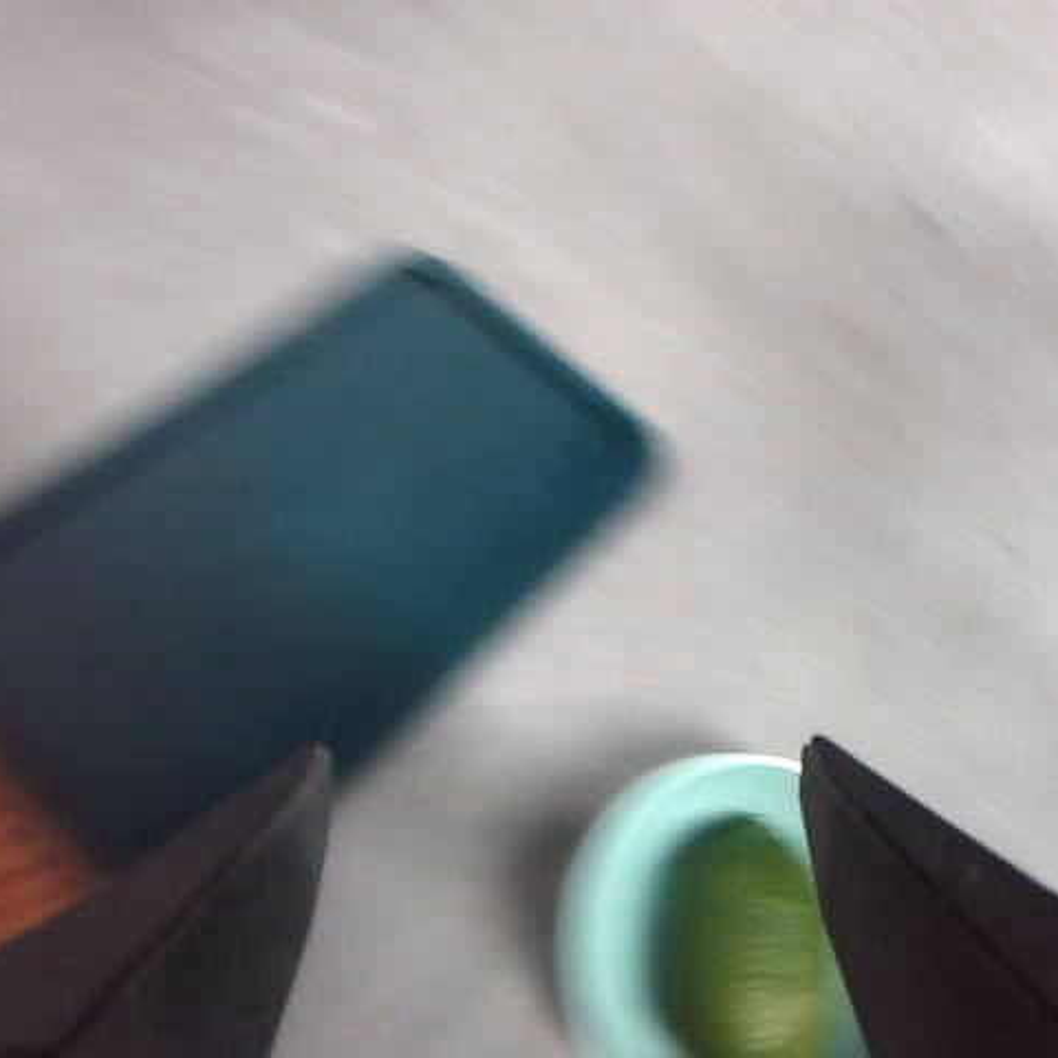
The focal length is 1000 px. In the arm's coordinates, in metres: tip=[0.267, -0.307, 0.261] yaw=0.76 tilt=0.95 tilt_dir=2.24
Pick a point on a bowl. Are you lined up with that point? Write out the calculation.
Bowl: pixel (613, 882)
Going straight down, the gripper lands at: (480, 1032)
Error right in the image ≈ 0.043 m
Error up in the image ≈ 0.046 m
Image right, in the arm's axes = (cos(yaw), sin(yaw)) = (cos(0.76), sin(0.76)) = (0.725, 0.689)
Image up, in the arm's axes = (-sin(yaw), cos(yaw)) = (-0.689, 0.725)
Move = error right × image right + error up × image up = 0.043 × (0.725, 0.689) + 0.046 × (-0.689, 0.725) = (-0.001, 0.063) m
Target = tip + move = (0.267, -0.307) + (-0.001, 0.063) = (0.266, -0.244) m
Length of the move = √((-0.001)² + 0.063²) = 0.063 m
Lined up (within 0.02 m)? 0.063 ≥ 0.02, so no
